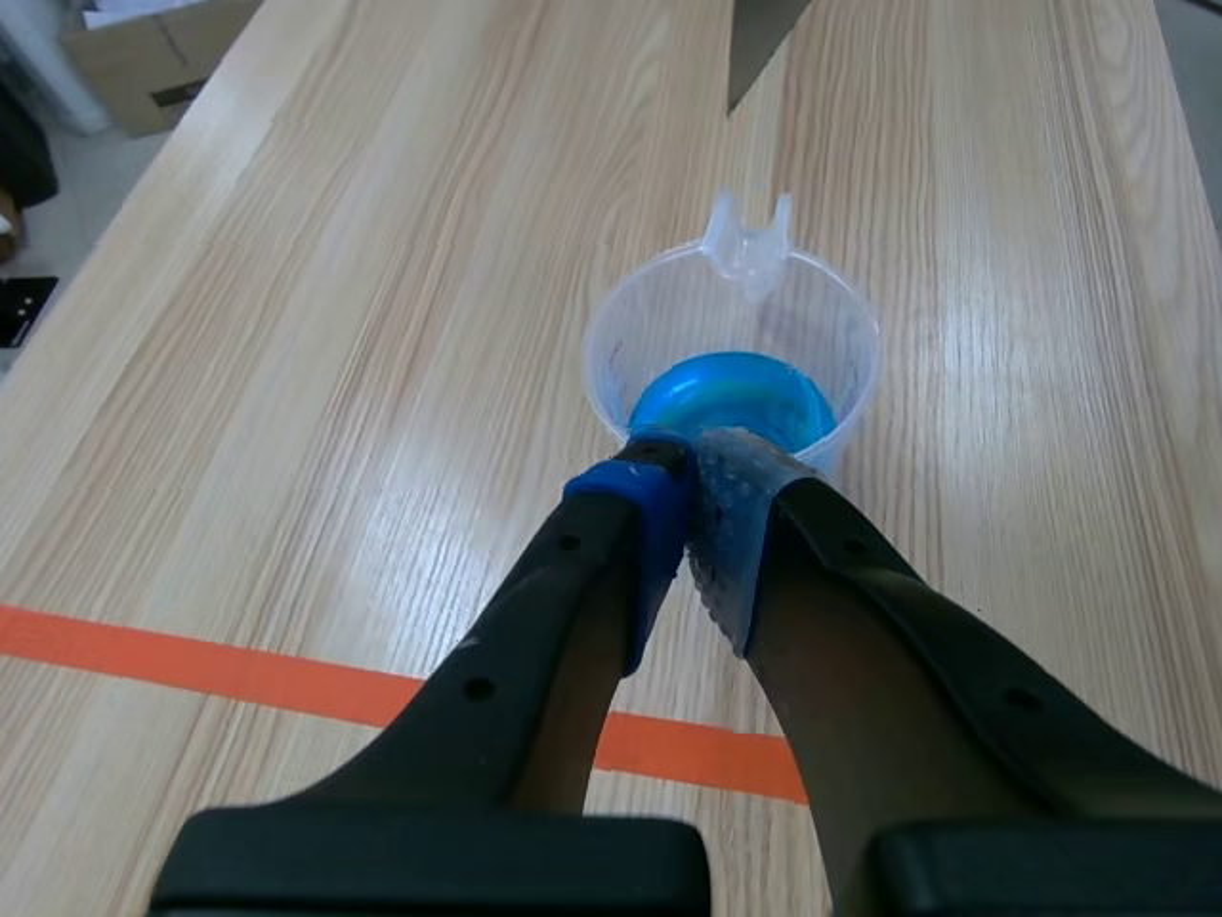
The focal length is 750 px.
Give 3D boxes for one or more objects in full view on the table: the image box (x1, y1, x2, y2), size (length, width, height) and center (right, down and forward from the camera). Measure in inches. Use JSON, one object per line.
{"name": "clear plastic cup", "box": [584, 193, 880, 478], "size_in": [3.6, 3.4, 3.5], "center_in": [1.9, -1.2, 11.1]}

